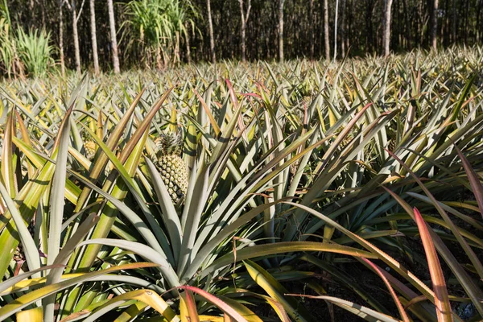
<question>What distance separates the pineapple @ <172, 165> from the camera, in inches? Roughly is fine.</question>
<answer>That's 79 in.</answer>
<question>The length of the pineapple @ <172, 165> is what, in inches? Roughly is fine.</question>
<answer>My estimate is 10 in.</answer>
